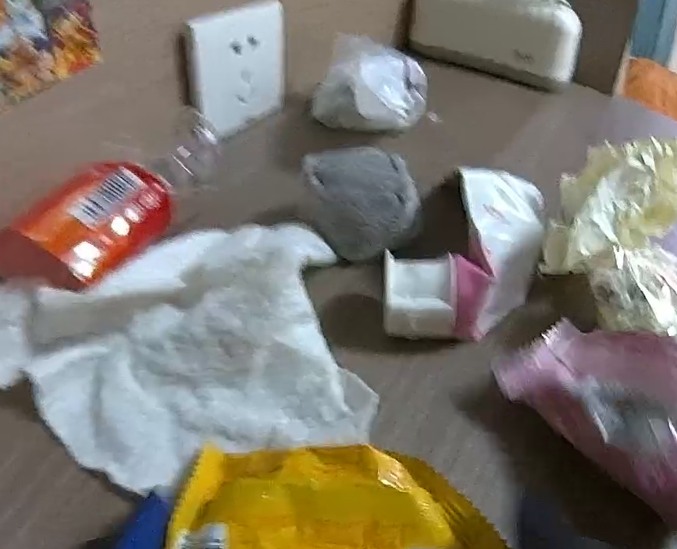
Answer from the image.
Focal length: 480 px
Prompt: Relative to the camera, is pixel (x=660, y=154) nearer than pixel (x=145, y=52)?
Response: yep

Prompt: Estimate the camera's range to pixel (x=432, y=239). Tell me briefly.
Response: Somewhere near 22.9 centimetres.

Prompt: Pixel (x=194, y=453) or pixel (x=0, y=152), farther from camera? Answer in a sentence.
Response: Pixel (x=0, y=152) is farther.

